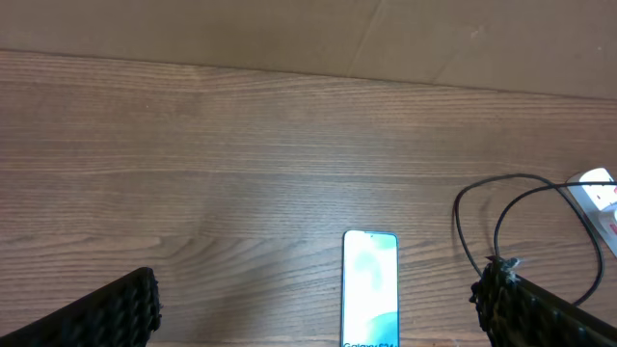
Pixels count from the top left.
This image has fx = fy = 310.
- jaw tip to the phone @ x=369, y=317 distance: 352 mm.
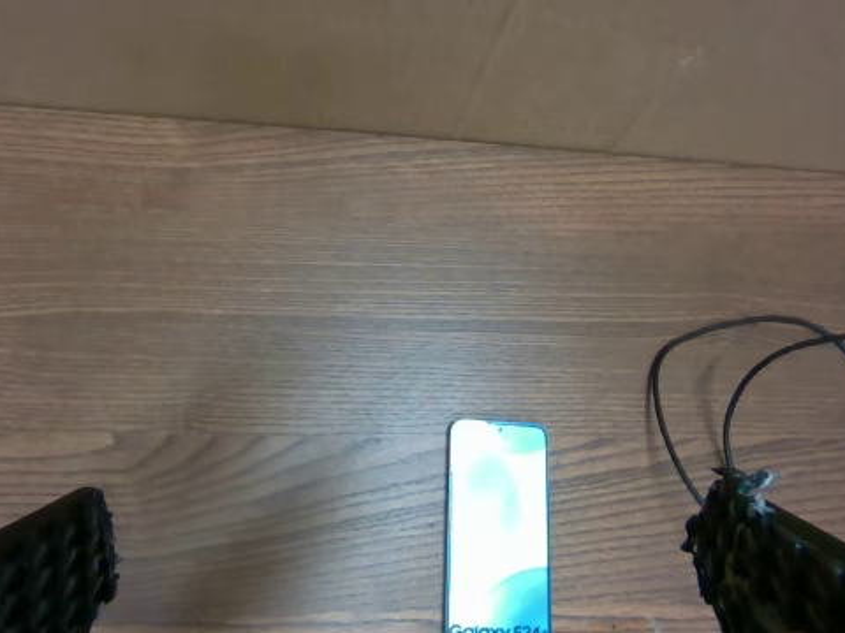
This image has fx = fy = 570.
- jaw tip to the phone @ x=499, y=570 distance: 351 mm.
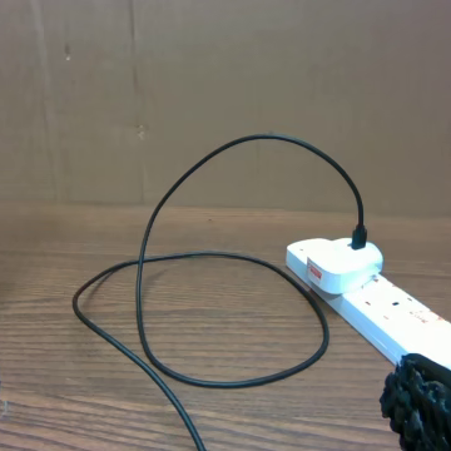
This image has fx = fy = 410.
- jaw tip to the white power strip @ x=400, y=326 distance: 303 mm.
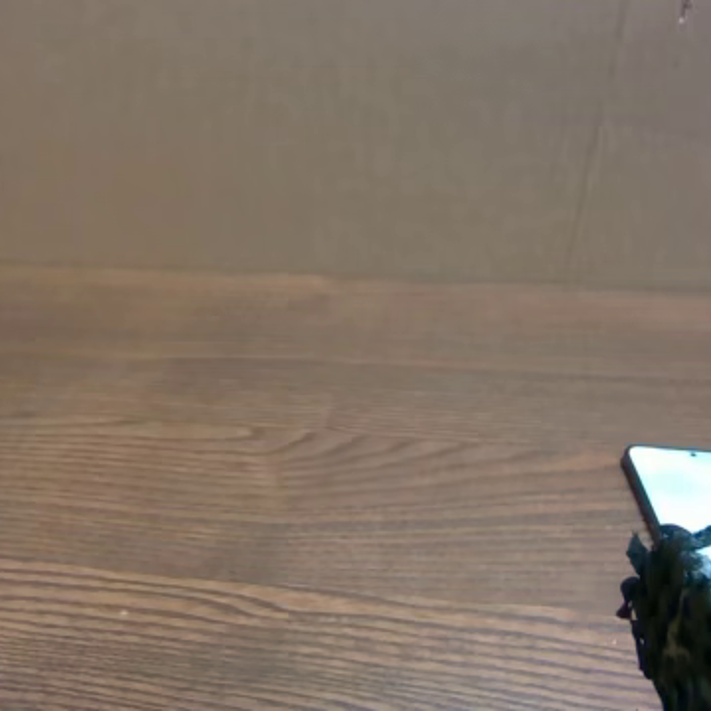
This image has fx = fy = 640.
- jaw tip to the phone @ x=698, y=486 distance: 330 mm.
